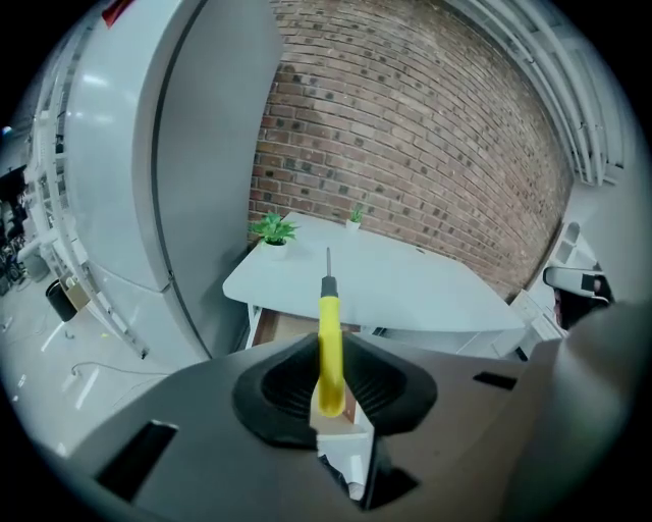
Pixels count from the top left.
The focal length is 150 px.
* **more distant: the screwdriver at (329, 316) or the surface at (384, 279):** surface at (384, 279)
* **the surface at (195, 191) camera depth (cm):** 29.4
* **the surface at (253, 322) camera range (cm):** 34.9
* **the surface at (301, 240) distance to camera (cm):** 48.7
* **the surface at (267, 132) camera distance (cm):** 55.0
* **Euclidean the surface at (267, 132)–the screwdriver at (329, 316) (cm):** 80.7
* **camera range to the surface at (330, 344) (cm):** 10.4
